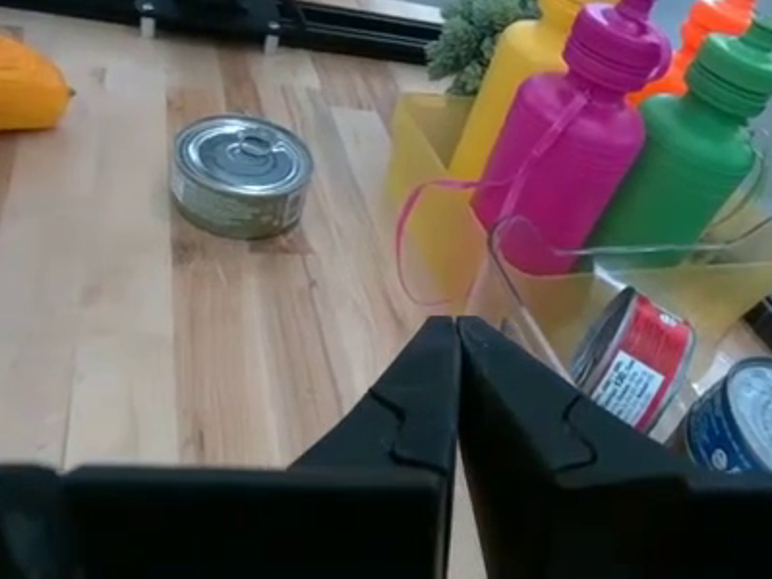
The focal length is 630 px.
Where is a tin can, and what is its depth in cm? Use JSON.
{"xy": [242, 161], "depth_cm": 38.5}
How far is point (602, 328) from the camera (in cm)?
31.6
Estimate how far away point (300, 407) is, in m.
0.303
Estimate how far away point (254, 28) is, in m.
0.564
